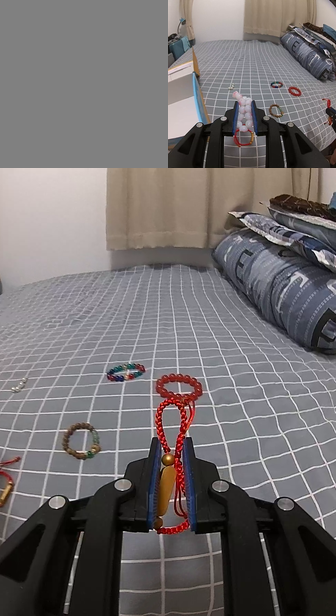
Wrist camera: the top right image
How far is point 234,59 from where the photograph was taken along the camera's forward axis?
0.659 m

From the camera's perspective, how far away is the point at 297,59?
2.627 ft

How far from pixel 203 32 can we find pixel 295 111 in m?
1.474

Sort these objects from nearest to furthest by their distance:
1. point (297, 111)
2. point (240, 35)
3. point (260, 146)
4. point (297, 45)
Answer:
point (260, 146) < point (297, 111) < point (297, 45) < point (240, 35)

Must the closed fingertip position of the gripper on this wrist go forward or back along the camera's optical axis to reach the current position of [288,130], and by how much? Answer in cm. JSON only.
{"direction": "back", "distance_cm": 7.3}

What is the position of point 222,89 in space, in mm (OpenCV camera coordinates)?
(-144, 26, 363)

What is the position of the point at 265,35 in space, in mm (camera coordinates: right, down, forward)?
(229, -746, 1046)

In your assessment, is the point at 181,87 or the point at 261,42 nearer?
the point at 181,87

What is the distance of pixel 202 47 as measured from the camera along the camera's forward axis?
866mm

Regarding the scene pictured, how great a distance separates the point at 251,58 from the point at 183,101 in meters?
0.636

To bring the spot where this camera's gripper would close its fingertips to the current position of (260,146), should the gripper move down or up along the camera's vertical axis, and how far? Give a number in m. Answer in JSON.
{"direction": "down", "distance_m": 0.154}

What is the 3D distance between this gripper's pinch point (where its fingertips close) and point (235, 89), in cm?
25.3

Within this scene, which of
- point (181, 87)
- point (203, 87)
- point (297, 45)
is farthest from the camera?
point (297, 45)

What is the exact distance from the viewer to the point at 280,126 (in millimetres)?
69

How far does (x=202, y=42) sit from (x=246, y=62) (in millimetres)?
1007

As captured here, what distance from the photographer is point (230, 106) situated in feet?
0.967

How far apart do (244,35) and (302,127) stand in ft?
4.075

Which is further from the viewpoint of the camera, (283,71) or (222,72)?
(283,71)

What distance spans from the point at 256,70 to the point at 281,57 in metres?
0.474

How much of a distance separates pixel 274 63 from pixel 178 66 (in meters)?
0.768

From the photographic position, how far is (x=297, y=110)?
305mm

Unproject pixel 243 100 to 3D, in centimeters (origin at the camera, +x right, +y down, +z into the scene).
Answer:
(-1.3, 2.6, 12.5)

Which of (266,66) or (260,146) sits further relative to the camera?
(266,66)

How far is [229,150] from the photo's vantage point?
0.166 meters

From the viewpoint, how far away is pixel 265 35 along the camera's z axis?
1050 mm

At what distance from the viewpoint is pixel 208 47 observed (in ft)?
2.798

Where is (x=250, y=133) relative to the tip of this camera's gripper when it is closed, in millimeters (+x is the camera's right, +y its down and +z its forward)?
(9, 125, 94)
